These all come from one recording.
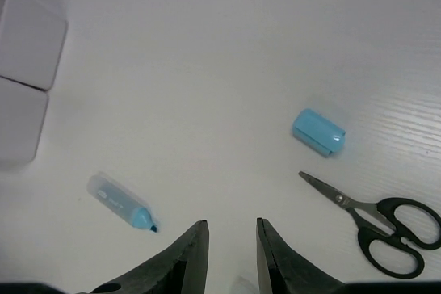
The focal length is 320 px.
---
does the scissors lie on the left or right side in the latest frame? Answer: Right.
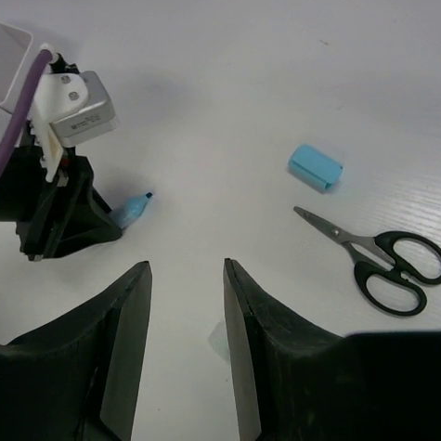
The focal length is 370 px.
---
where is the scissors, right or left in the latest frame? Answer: Right.
